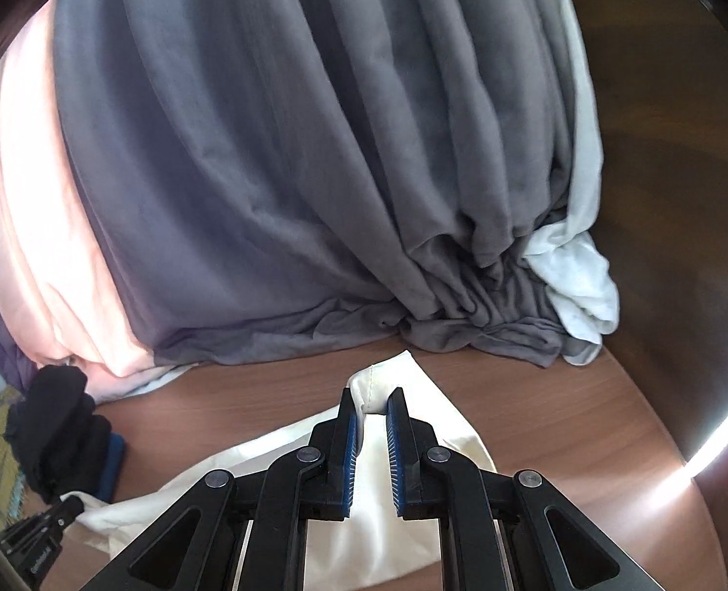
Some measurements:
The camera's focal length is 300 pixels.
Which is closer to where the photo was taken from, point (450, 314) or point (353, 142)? point (353, 142)
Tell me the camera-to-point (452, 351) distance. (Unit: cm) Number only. 41.5
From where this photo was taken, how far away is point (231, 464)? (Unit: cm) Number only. 30.7
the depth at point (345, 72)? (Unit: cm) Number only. 23.1
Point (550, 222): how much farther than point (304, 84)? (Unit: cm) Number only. 8.2
